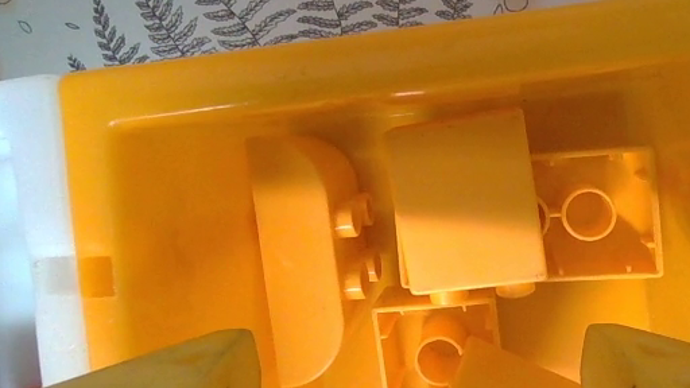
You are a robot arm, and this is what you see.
gripper tip distance to the orange-yellow plastic bin near (x=155, y=97) (millimetres) ... 63
